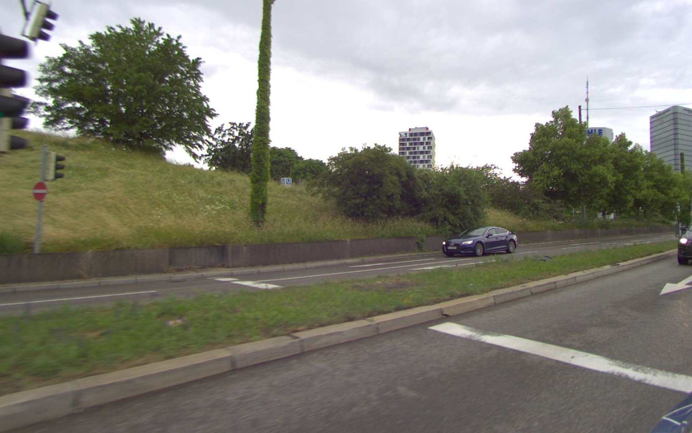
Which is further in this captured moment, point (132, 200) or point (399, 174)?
point (399, 174)

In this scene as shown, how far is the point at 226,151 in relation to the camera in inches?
2081

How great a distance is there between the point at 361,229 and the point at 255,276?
26.6 feet

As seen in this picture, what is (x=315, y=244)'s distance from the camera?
1756cm

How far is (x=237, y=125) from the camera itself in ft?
180

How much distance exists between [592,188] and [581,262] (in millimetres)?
27637

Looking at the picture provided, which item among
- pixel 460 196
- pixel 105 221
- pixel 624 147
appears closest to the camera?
pixel 105 221

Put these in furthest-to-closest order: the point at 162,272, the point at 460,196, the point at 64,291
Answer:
1. the point at 460,196
2. the point at 162,272
3. the point at 64,291

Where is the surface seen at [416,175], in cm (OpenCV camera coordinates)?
(417, -231, 2462)

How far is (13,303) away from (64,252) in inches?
172

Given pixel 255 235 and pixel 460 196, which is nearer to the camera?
pixel 255 235

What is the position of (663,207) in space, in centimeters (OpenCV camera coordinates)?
(3845, -101, 5050)

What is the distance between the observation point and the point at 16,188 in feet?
54.9

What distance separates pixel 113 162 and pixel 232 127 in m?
32.4

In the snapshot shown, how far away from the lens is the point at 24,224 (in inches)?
531

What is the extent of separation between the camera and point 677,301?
24.5 ft

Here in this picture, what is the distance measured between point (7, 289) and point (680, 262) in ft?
67.2

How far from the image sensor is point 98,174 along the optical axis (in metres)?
20.7

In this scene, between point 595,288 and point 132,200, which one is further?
point 132,200

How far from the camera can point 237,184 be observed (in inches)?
946

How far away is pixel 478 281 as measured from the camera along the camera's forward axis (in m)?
8.48

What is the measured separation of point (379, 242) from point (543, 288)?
11.7m

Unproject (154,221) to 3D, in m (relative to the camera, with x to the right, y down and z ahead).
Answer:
(-7.61, 0.18, 16.43)
